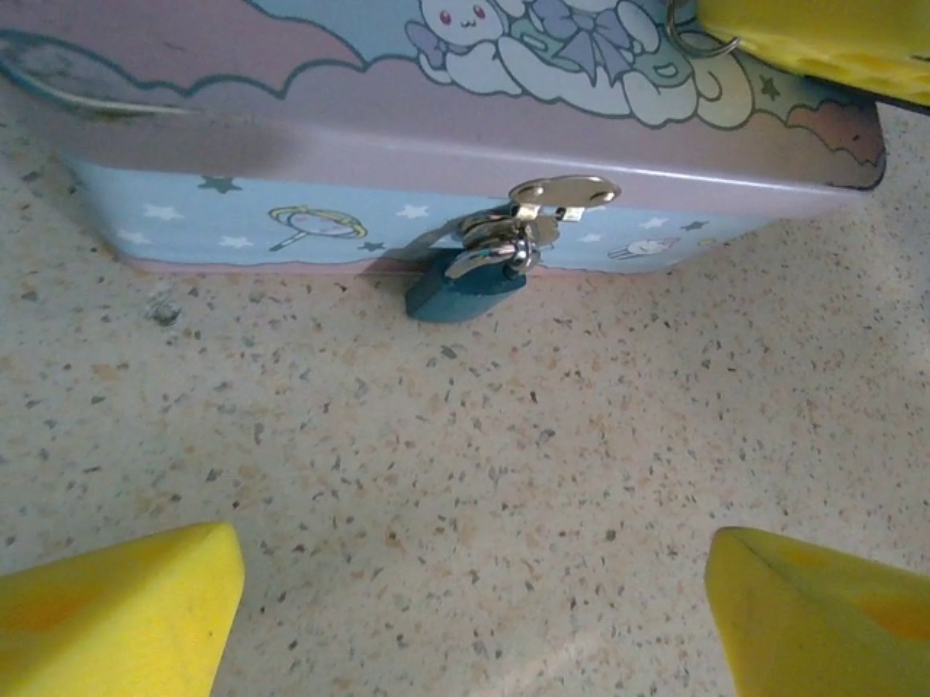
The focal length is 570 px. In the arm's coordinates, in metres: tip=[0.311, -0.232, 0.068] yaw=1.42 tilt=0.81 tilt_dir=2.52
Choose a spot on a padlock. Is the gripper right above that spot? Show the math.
Padlock: at (467, 282)
Spot straight below the gripper: (378, 528)
Error right in the picture ≈ 0.012 m
Error up in the picture ≈ 0.057 m
Picture right, in the arm's axes = (cos(yaw), sin(yaw)) = (cos(1.42), sin(1.42)) = (0.150, 0.989)
Picture up, in the arm's axes = (-sin(yaw), cos(yaw)) = (-0.989, 0.150)
Move = error right * picture right + error up * picture up = 0.012 * (0.150, 0.989) + 0.057 * (-0.989, 0.150) = (-0.055, 0.020) m
Target = tip + move = (0.311, -0.232) + (-0.055, 0.020) = (0.256, -0.212) m
Distance to move = sqrt((-0.055)^2 + 0.020^2) = 0.059 m
Lined up (within 0.02 m)? 0.059 >= 0.02, so no
